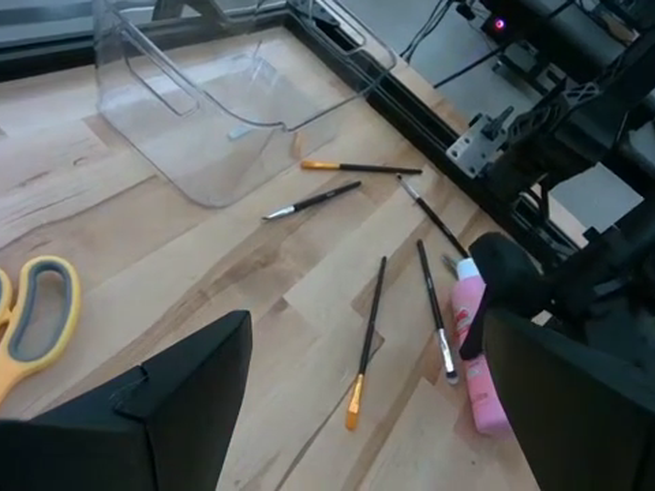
Laterally, the pink bottle at pixel (x=491, y=420) lies away from the gripper tips by 11.8 centimeters to the right.
The approach depth from the fingertips to the pink bottle at pixel (x=491, y=420) is about 18.6 centimeters.
